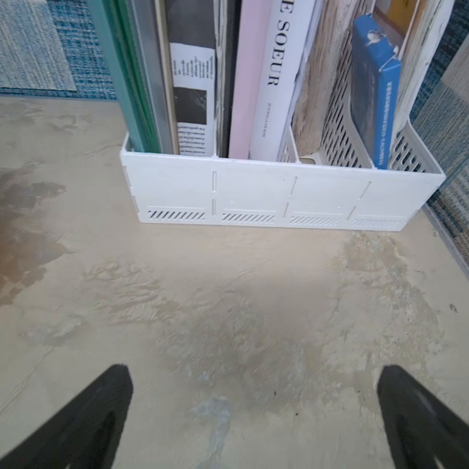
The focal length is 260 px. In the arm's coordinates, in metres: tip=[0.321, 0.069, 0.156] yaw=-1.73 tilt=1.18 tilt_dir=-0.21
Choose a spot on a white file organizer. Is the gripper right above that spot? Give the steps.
White file organizer: pixel (281, 194)
Going straight down, the gripper lands at: (230, 433)
Offset right in the picture ~ 0.038 m
Offset up in the picture ~ 0.190 m
Picture right, in the arm's axes = (cos(yaw), sin(yaw)) = (cos(-1.73), sin(-1.73)) = (-0.159, -0.987)
Picture up, in the arm's axes = (-sin(yaw), cos(yaw)) = (0.987, -0.159)
Move = offset right * picture right + offset up * picture up = 0.038 * (-0.159, -0.987) + 0.190 * (0.987, -0.159) = (0.181, -0.068) m
Target = tip + move = (0.321, 0.069) + (0.181, -0.068) = (0.502, 0.001) m
Distance to move = sqrt(0.181**2 + (-0.068)**2) = 0.193 m
Lined up (within 0.02 m)? 0.193 >= 0.02, so no
